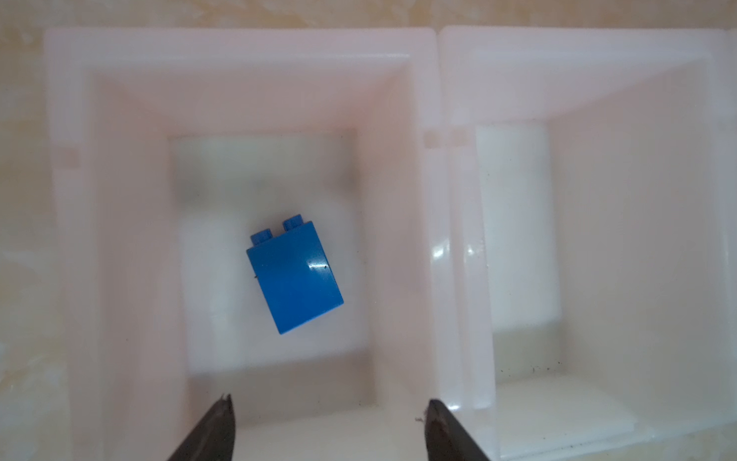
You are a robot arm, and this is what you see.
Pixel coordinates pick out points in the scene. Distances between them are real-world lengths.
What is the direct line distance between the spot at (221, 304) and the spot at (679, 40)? My estimate is 0.222m.
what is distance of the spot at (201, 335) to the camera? That's 0.166m.
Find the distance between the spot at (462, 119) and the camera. Looks like 0.117m.
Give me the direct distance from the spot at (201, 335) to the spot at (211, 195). They're about 0.068m apart.
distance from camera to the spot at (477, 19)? Looks like 0.207m.
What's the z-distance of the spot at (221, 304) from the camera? 0.168m from the camera.
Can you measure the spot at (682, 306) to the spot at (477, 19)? Straight line: 0.171m.
